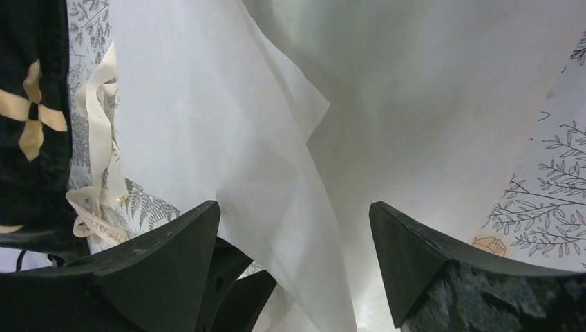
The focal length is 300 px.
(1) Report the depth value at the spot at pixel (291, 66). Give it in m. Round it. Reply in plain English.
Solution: From the viewpoint of this photo, the spot at pixel (291, 66) is 0.21m away.
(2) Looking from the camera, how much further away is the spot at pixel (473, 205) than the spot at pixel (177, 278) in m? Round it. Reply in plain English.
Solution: The front-to-back separation from the spot at pixel (177, 278) back to the spot at pixel (473, 205) is 0.08m.
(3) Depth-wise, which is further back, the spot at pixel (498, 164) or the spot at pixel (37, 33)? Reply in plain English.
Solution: Of the spot at pixel (498, 164) and the spot at pixel (37, 33), the more remote from the camera is the spot at pixel (37, 33).
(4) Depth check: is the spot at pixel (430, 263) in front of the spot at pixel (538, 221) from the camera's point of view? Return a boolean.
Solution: True
